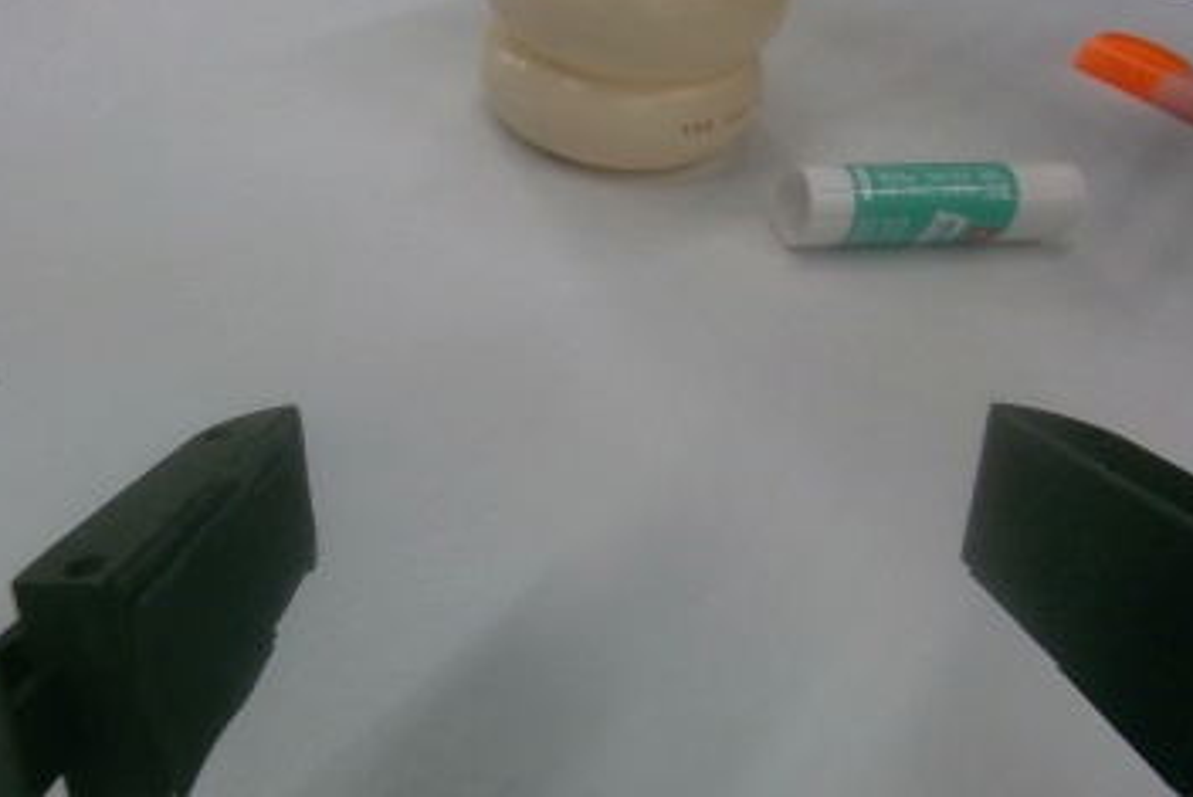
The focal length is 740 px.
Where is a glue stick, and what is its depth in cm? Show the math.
Pixel: (933, 201)
Edge pixels: (777, 207), (1082, 200)
Size in the image = sqrt((1082 - 777)^2 + (207 - 200)^2) = 305 px
Actual size ≈ 9.8 cm
Distance from the camera = focal length * actual size / size in the image = 740 * 9.8 / 305 = 23.8 cm
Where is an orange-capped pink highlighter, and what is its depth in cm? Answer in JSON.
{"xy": [1187, 89], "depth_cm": 32.3}
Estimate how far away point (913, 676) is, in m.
0.147
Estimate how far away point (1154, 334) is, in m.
0.225
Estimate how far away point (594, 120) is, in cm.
23.5
